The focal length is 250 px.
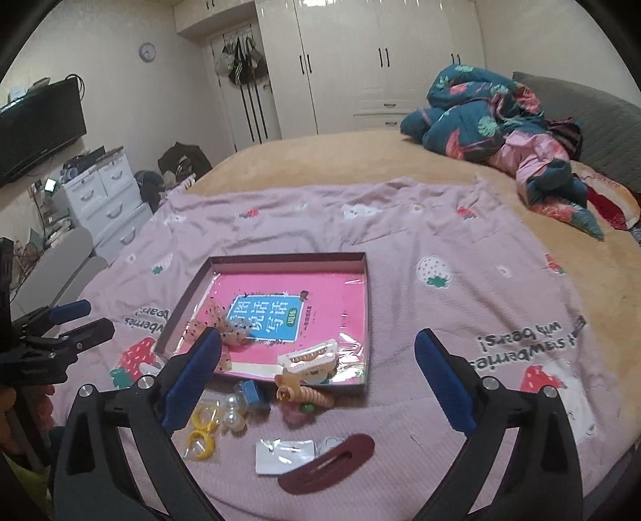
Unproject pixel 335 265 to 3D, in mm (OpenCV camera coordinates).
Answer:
(29, 4, 422)

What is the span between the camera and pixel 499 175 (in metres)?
0.727

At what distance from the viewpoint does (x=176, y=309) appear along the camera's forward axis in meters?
0.356

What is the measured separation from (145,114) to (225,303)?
7.796 feet

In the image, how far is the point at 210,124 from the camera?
2.614 meters

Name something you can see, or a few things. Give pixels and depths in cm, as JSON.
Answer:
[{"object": "tulle bow", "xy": [224, 329], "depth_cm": 33.6}, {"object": "maroon clip", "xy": [327, 467], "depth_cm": 18.0}, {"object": "shallow box", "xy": [289, 259], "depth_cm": 43.2}, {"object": "plastic packet", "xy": [285, 457], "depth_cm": 19.8}]

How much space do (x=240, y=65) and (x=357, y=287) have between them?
3.308 metres

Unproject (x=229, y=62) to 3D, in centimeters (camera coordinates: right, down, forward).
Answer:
(-112.1, -255.5, 219.4)

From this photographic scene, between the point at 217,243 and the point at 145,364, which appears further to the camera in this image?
the point at 217,243

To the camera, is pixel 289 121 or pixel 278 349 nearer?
pixel 278 349

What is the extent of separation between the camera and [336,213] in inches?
22.35

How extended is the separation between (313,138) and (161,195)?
116.2 centimetres

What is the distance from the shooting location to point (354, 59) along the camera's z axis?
5.927 feet

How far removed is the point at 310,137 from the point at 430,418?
1.660m

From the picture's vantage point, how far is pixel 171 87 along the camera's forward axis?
180.0cm

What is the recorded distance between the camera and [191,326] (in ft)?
1.032

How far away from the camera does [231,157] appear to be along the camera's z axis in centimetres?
138.3

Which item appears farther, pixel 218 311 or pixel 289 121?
pixel 289 121
